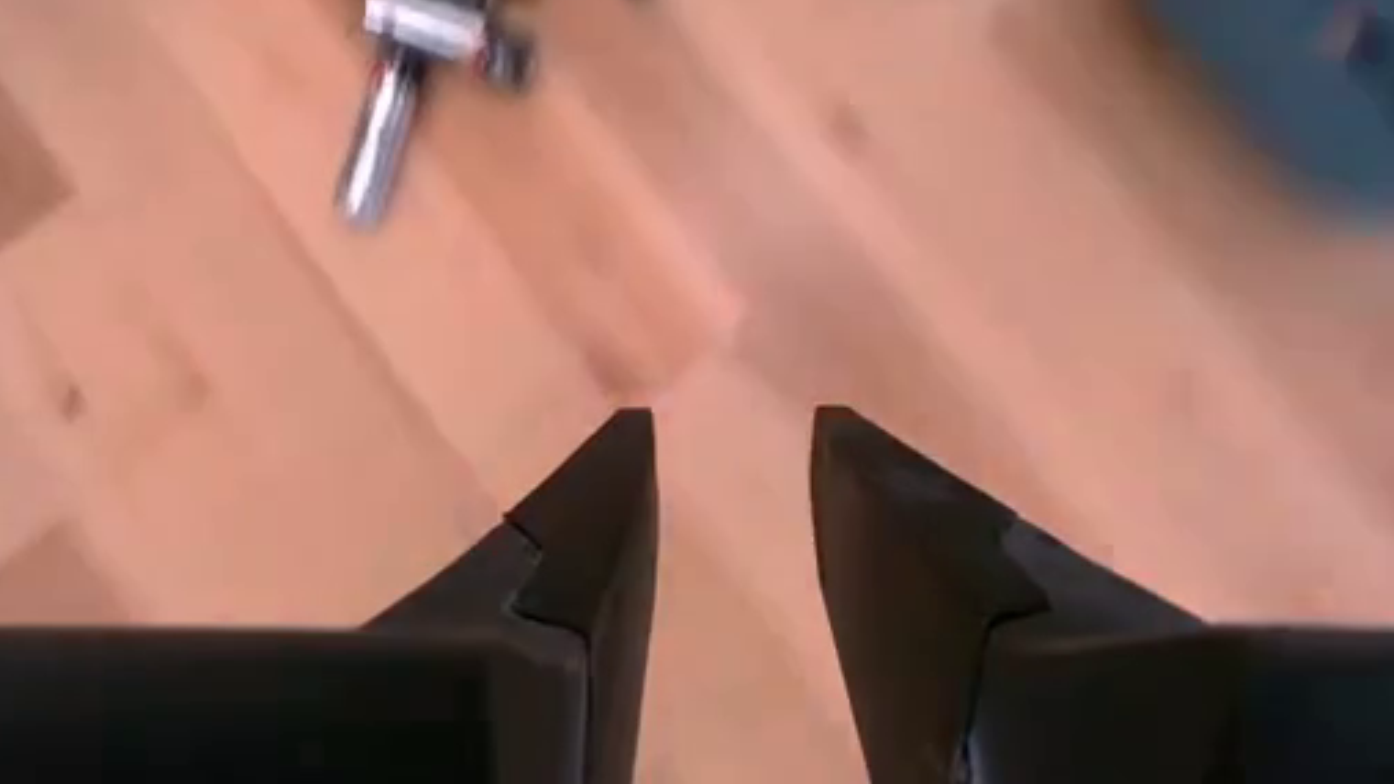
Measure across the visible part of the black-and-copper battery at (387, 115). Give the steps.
True span ≈ 5.1 cm
Edges: (354, 224), (407, 51)
Span in pixels = √((407 − 354)² + (224 − 51)²) = 181 px
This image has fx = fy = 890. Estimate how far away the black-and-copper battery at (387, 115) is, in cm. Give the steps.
Depth = focal length × true span ÷ span in pixels = 890 × 5.1 ÷ 181 = 25.1 cm
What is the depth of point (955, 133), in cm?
25.5
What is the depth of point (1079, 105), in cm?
25.6
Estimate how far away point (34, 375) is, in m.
0.247
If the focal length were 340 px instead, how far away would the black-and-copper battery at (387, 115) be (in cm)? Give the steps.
Depth = focal length × true span ÷ span in pixels = 340 × 5.1 ÷ 181 = 9.6 cm
